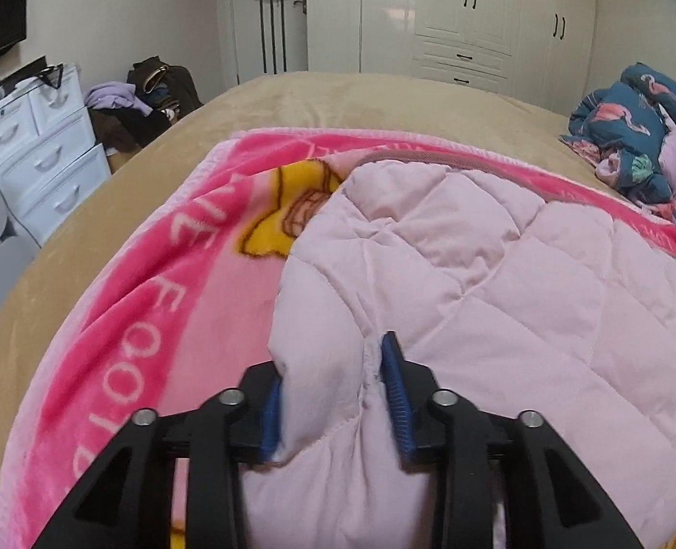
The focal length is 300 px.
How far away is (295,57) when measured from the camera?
2297mm

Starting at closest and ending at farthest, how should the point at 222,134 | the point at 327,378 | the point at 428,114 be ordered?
the point at 327,378 → the point at 222,134 → the point at 428,114

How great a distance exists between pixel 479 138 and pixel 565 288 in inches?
23.19

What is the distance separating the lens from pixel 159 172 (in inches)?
16.85

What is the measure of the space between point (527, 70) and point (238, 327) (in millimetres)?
2714

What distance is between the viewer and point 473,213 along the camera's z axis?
16.4 centimetres

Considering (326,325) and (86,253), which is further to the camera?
(86,253)

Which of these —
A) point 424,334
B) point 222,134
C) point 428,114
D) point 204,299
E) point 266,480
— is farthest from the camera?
point 428,114

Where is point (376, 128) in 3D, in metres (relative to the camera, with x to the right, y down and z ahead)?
(0.080, -0.302, 0.560)

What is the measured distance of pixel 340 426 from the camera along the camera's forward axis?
0.292 feet

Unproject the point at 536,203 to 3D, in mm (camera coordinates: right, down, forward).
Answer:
(151, -53, 183)

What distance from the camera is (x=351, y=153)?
369mm

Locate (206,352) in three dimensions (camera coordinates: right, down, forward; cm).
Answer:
(-9.8, 5.9, 20.1)

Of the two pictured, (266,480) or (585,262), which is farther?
(585,262)

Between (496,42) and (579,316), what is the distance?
8.311 ft

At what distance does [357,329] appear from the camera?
11.2cm

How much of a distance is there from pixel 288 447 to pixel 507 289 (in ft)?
0.406

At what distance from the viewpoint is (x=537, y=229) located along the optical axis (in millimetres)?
167

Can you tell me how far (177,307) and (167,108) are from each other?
1599 mm

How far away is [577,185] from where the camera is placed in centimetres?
41.9

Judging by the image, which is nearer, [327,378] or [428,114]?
[327,378]

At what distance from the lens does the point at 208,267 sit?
0.258 meters

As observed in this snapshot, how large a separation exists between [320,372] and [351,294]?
43 millimetres
